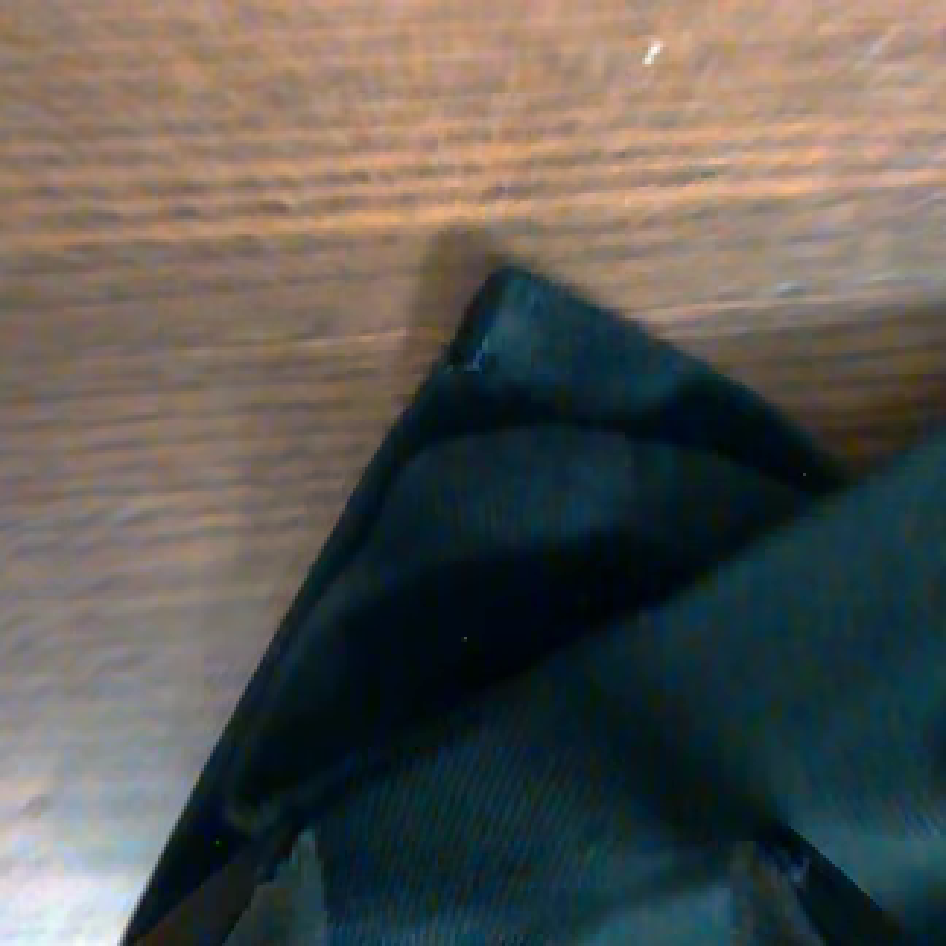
What's the distance between the gripper's fingertips and the garment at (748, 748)? No need to be exact. Write numbers in words.

Three centimetres.

